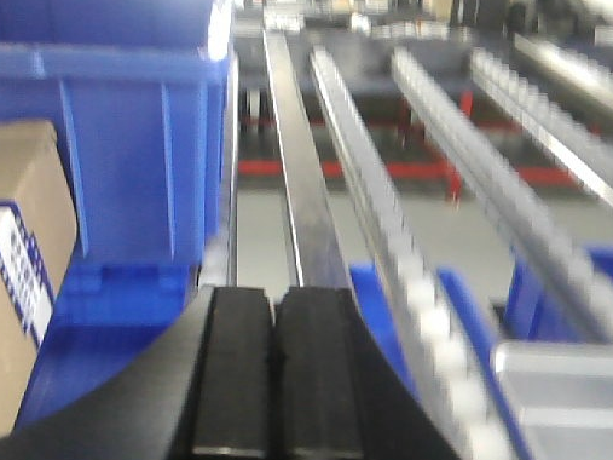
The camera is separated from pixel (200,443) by 7.9 cm.
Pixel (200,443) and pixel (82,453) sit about 1.9 cm from each other.
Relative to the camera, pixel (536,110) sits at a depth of 87.2 cm.
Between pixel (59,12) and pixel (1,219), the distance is 58.2 cm.
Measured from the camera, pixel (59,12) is 78.0 cm away.
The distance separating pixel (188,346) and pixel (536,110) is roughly 86.8 cm.
